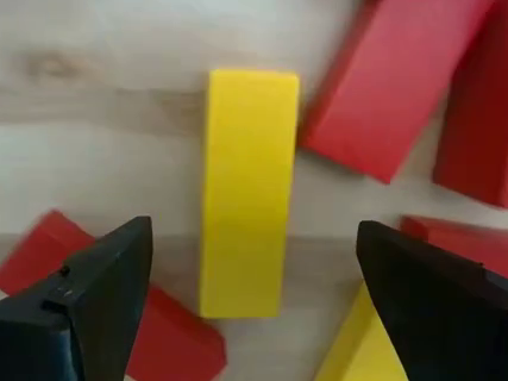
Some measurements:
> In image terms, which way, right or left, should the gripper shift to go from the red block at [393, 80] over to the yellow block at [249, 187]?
left
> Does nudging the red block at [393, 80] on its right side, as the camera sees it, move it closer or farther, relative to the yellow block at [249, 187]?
closer
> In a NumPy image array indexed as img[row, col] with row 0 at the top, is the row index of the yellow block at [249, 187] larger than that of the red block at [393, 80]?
yes
